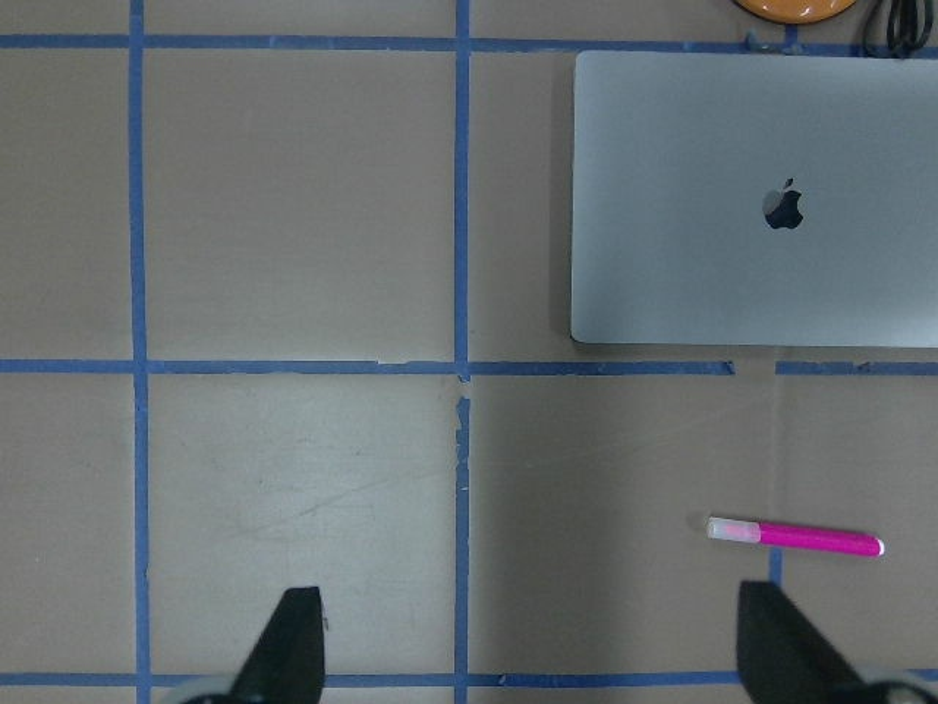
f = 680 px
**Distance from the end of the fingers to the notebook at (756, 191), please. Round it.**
0.43 m.

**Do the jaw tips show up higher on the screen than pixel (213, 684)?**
Yes.

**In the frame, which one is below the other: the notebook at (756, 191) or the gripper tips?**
The gripper tips.

